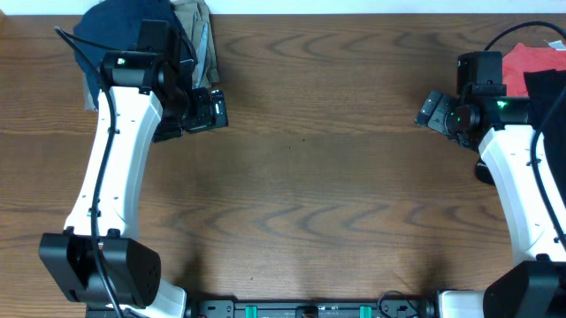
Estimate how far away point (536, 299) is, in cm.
40.5
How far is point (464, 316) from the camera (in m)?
0.596
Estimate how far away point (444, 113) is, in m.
0.708
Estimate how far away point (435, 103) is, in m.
0.730
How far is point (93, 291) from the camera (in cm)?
45.3
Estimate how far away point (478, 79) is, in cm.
57.9
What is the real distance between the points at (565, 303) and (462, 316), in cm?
18.6
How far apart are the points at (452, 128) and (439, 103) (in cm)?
6.4
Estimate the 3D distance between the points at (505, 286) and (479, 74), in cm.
29.7
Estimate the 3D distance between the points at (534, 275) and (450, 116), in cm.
33.7
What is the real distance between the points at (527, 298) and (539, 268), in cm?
3.2
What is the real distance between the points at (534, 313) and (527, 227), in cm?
8.8
